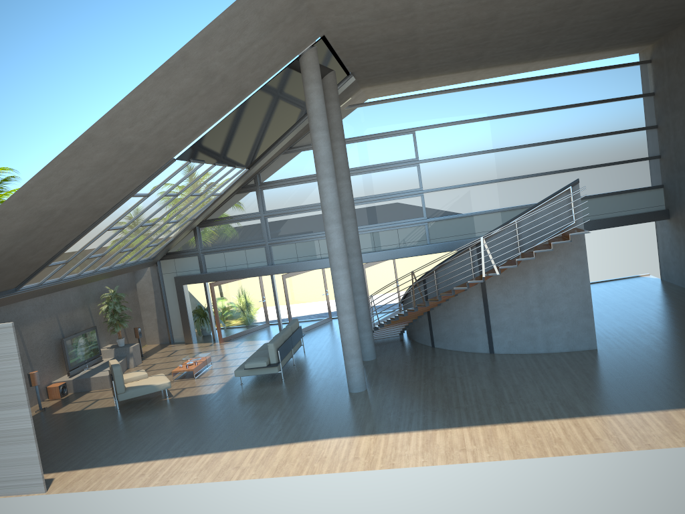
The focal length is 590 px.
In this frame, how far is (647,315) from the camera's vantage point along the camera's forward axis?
14.8 metres

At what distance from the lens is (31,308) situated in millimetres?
15126

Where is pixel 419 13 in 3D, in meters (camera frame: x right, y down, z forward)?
(1.43, -4.53, 11.06)

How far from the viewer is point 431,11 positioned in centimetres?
1105

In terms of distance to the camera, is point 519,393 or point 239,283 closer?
point 519,393

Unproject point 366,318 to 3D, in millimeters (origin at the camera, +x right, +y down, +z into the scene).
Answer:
(589, 1477, 14318)

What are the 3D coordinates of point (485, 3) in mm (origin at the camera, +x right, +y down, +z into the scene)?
(2658, -4713, 11042)

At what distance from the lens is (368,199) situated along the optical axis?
706 inches

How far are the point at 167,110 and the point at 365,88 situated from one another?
29.1ft

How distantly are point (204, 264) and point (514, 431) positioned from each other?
12794 millimetres

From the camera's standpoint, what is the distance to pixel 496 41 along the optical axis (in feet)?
46.5

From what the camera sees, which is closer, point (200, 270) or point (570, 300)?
point (570, 300)

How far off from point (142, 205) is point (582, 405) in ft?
32.7

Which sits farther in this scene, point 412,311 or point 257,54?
point 412,311

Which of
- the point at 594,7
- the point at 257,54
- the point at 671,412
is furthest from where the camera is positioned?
the point at 594,7

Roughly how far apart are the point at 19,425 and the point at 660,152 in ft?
58.4

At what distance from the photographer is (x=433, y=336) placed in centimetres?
1466

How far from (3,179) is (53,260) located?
39.7 feet

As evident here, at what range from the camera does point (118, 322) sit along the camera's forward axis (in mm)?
17590

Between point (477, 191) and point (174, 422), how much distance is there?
1084 centimetres

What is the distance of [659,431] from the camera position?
8.41 metres

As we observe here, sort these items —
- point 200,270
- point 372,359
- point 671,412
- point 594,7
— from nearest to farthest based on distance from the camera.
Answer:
point 671,412, point 594,7, point 372,359, point 200,270

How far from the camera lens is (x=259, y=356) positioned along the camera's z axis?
14.8m
